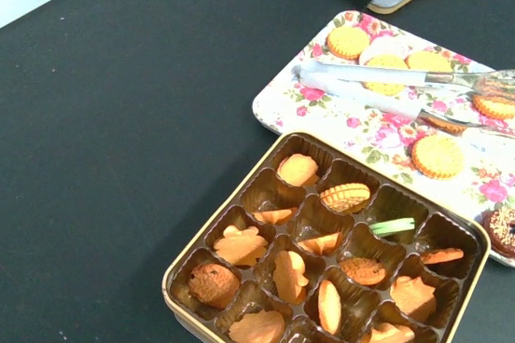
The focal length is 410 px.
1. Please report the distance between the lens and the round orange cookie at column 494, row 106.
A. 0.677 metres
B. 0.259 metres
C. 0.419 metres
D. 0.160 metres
C.
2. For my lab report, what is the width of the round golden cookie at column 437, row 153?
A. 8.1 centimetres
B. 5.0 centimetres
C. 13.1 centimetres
B.
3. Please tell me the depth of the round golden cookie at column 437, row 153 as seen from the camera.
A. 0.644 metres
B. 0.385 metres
B.
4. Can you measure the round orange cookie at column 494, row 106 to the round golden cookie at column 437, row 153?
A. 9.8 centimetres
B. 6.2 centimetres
A.
